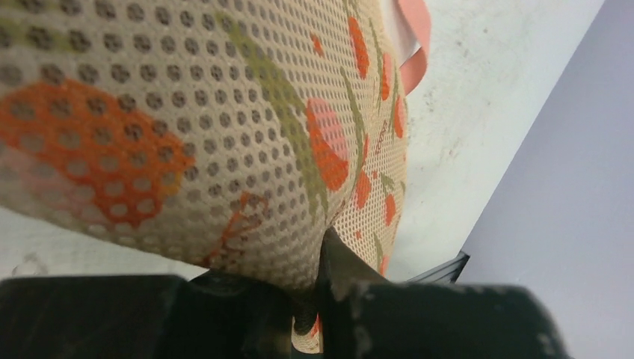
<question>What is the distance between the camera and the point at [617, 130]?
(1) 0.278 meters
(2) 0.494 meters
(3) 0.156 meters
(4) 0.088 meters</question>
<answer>(2)</answer>
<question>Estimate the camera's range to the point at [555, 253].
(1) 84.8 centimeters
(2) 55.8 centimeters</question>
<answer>(2)</answer>
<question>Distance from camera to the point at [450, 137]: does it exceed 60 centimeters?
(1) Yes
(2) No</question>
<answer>(2)</answer>
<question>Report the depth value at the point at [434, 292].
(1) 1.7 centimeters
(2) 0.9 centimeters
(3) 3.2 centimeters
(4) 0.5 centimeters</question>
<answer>(3)</answer>
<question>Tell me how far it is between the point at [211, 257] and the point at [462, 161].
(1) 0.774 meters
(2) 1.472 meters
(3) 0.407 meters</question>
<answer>(3)</answer>
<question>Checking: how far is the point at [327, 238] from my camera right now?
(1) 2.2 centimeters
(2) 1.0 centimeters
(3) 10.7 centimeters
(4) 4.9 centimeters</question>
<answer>(3)</answer>
